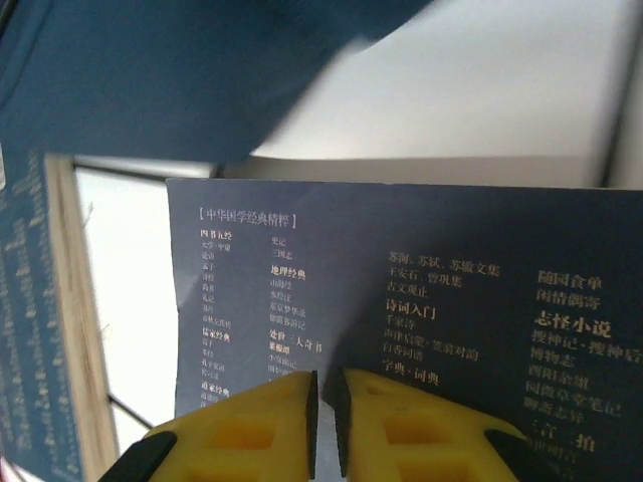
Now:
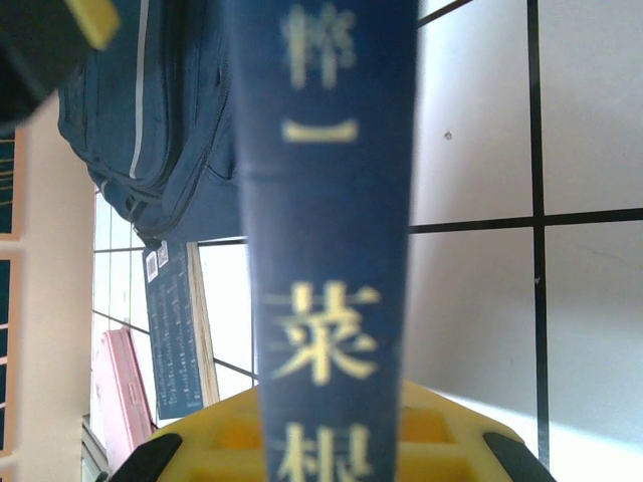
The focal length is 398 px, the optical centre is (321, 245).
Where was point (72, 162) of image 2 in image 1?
out of view
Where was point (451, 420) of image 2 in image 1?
on the gripper
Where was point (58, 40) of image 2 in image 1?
out of view
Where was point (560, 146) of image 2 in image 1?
out of view
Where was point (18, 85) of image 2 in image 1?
out of view
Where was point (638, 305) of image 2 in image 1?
out of view
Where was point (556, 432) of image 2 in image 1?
out of view
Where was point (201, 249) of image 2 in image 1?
[81, 175]
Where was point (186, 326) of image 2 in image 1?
[47, 331]
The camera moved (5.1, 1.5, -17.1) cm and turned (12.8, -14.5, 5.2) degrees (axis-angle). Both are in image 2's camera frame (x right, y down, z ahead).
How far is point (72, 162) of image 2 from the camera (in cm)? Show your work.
Same point in image 1: out of view, so can't triangulate
Estimated depth ≈ 68.3 cm
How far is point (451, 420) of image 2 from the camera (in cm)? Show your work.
Same point in image 1: it moves with the camera, so can't triangulate
Estimated depth ≈ 6.5 cm
